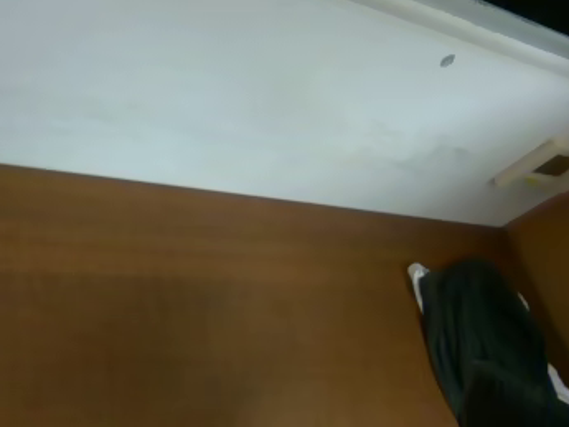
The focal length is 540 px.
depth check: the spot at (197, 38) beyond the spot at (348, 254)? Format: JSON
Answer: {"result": false}
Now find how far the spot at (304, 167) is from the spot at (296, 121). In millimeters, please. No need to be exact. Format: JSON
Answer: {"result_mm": 117}
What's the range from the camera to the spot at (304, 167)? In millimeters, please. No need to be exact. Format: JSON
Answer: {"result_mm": 830}
